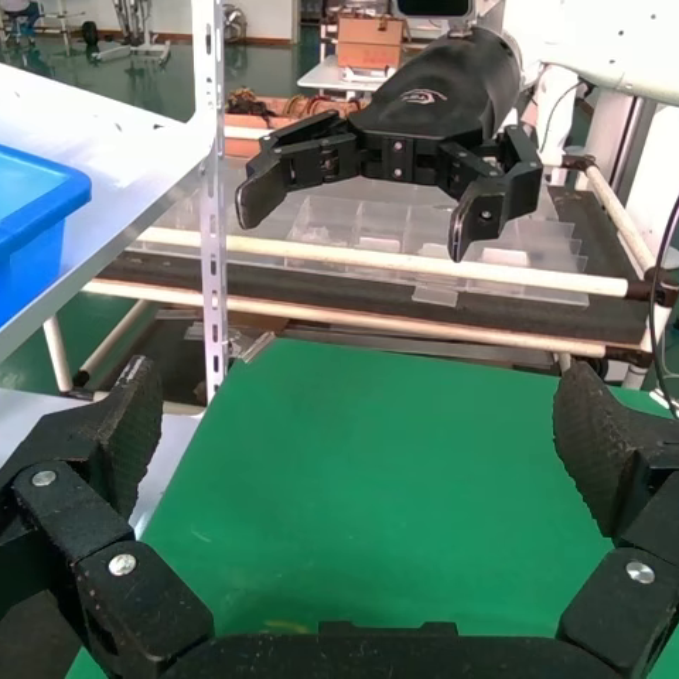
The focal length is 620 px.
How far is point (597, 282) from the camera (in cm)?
86.1
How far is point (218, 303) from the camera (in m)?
0.672
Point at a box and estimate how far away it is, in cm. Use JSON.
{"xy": [369, 36], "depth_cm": 278.6}
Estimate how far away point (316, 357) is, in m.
0.755
